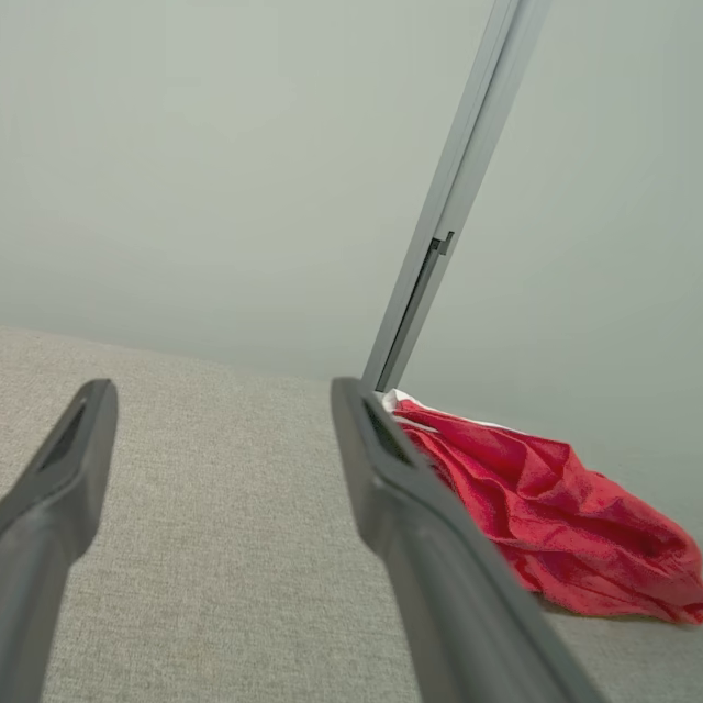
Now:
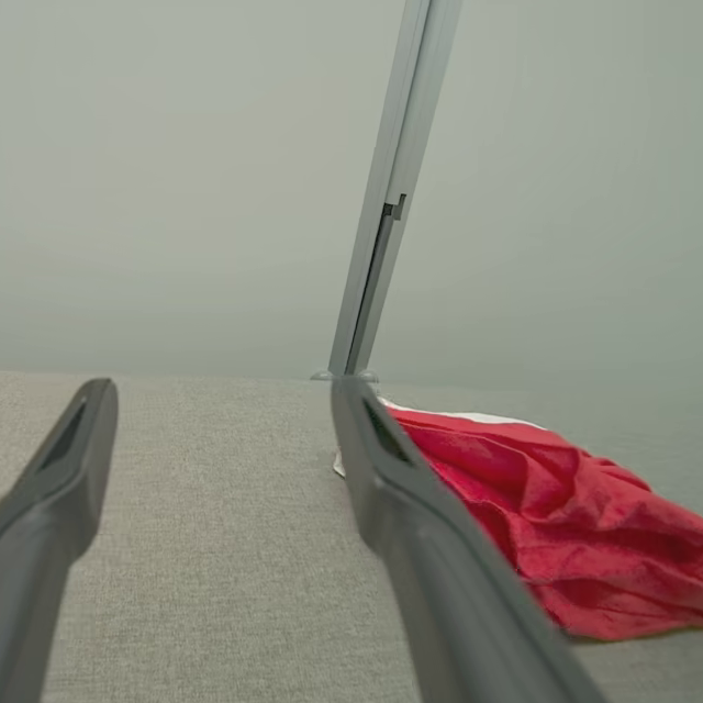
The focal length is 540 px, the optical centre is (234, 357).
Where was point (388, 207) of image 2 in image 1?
[435, 241]
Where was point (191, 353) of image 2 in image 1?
[236, 350]
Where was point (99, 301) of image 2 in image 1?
[160, 291]
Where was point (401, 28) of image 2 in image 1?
[469, 79]
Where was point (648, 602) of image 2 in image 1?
[617, 587]
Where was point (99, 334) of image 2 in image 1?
[155, 321]
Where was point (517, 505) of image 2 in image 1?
[514, 485]
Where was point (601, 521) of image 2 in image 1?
[582, 506]
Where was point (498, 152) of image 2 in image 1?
[546, 202]
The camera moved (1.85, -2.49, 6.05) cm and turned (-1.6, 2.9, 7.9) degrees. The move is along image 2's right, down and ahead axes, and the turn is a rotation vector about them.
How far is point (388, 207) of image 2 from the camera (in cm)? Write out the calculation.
In image 1: (435, 241)
Lens distortion: small
Corrected for the turn = (435, 241) rotated by (1.6, -2.9, -7.9) degrees = (387, 203)
Shift in y = 203 - 207 = -4 px, too small to triangulate
Depth by eye ~ 72.0 cm
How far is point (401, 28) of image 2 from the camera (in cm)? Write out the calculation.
In image 1: (469, 79)
Lens distortion: small
Corrected for the turn = (469, 79) rotated by (1.6, -2.9, -7.9) degrees = (400, 37)
Shift in y = 37 - 28 = 9 px, too small to triangulate
Depth by eye ~ 62.2 cm
